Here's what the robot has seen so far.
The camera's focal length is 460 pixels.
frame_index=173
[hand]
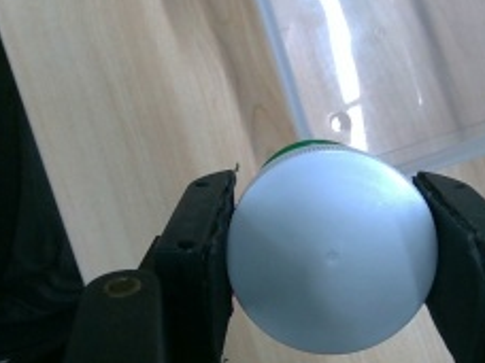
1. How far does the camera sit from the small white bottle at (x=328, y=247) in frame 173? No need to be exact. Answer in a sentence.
The small white bottle at (x=328, y=247) in frame 173 has a depth from the camera of 83 mm.
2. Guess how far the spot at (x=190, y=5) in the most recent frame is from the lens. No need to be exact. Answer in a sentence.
Looking through the camera, the spot at (x=190, y=5) in the most recent frame is about 281 mm away.
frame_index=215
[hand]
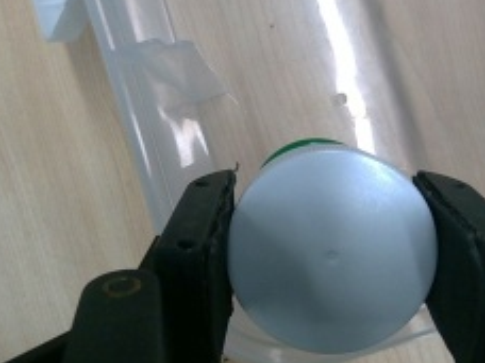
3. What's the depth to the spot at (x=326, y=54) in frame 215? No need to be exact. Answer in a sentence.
The depth at the spot at (x=326, y=54) in frame 215 is 220 mm.
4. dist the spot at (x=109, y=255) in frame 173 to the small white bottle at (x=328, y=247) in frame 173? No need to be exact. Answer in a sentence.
The 3D distance between the spot at (x=109, y=255) in frame 173 and the small white bottle at (x=328, y=247) in frame 173 comes to 229 mm.
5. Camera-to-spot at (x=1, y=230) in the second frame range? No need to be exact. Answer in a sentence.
Relative to the camera, the spot at (x=1, y=230) in the second frame sits at a depth of 238 mm.
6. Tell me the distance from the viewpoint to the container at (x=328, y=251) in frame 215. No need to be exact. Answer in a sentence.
The estimated depth of the container at (x=328, y=251) in frame 215 from the camera is 84 mm.
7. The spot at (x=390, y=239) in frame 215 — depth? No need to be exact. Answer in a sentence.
From where the picture was taken, the spot at (x=390, y=239) in frame 215 is about 83 mm away.
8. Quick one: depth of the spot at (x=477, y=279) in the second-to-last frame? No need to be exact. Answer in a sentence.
The range from the camera to the spot at (x=477, y=279) in the second-to-last frame is 70 mm.
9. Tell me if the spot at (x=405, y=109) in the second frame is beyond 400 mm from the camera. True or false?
False.
